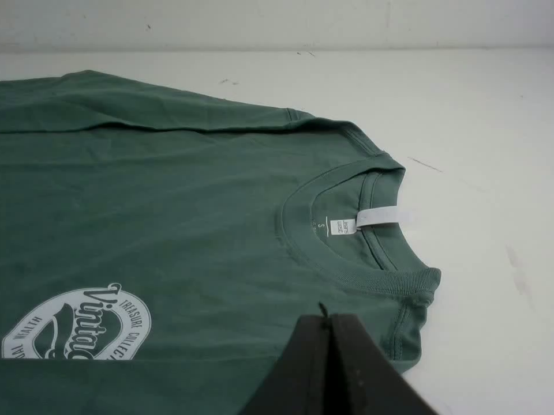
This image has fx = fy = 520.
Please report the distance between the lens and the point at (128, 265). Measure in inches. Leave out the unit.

14.7

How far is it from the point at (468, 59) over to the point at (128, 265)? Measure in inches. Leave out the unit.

23.8

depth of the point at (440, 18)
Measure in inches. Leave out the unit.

30.2

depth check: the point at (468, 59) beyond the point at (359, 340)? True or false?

true

